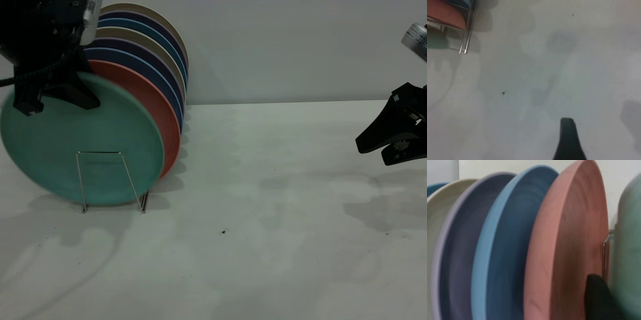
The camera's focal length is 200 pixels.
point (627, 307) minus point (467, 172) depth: -37.0 cm
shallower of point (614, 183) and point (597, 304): point (597, 304)
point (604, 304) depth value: 9.3 cm
